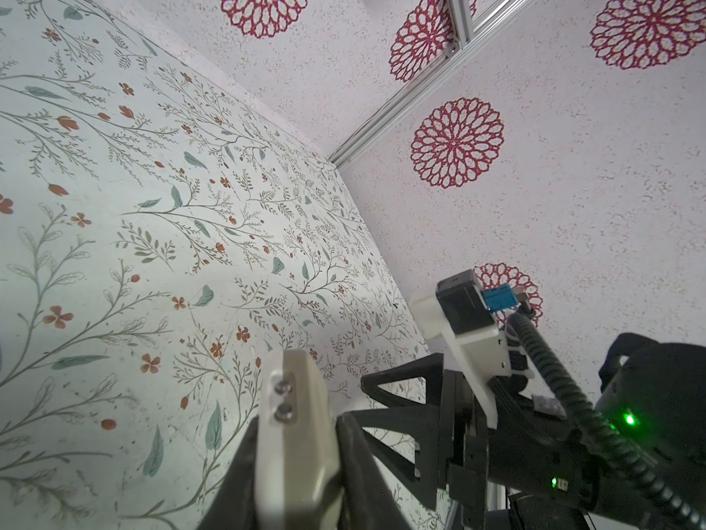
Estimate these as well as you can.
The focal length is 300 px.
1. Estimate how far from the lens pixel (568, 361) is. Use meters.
0.679
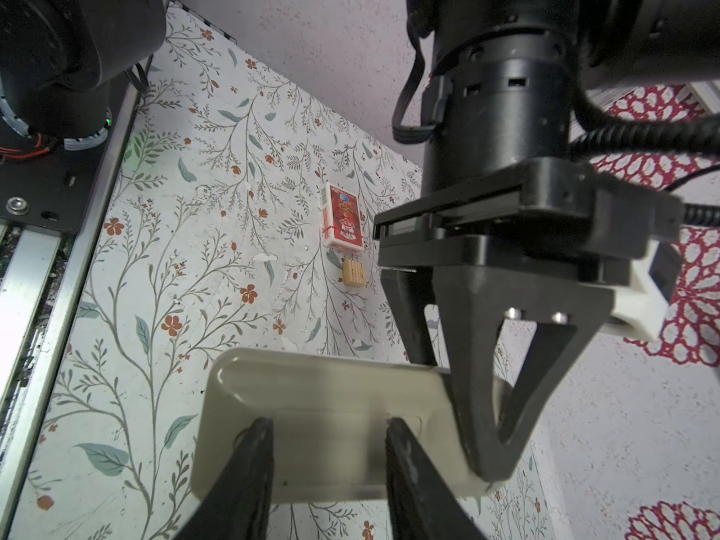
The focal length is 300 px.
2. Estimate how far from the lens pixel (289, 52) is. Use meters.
0.515
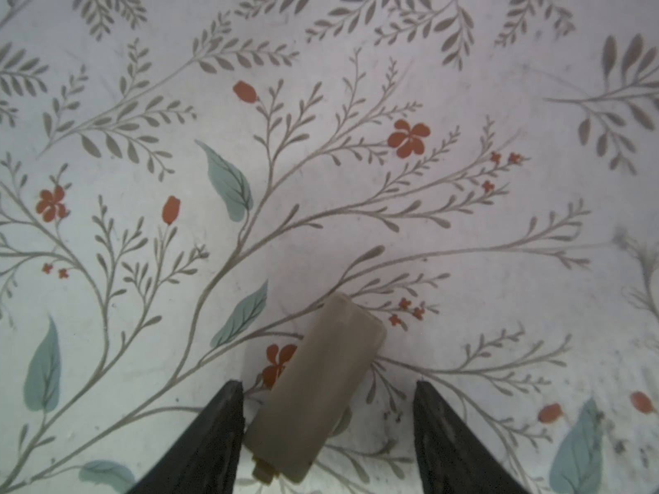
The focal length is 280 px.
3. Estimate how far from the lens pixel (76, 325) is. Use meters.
0.105
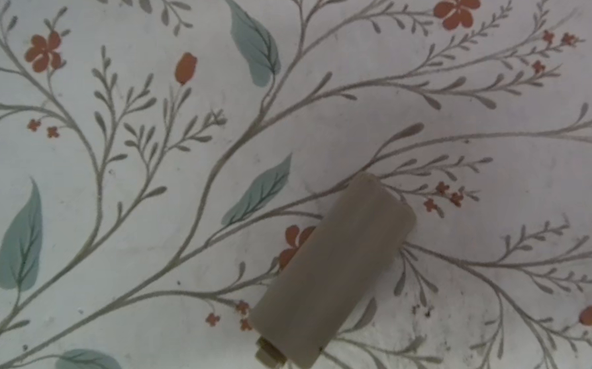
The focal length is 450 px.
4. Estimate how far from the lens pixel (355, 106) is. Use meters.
0.145
